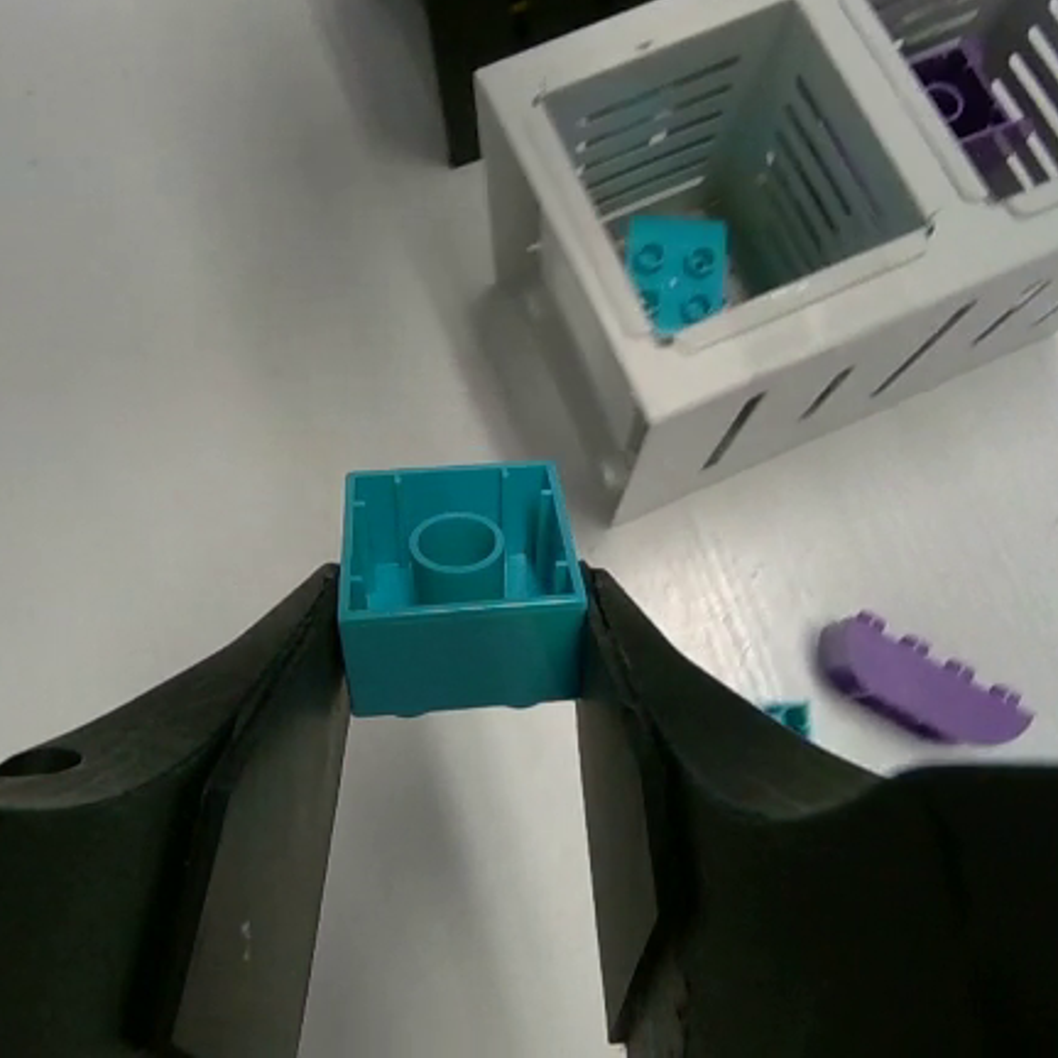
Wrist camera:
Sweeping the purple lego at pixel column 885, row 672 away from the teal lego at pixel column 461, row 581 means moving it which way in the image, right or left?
Right
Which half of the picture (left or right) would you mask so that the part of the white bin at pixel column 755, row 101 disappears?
Right
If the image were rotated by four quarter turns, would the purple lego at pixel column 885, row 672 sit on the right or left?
Right
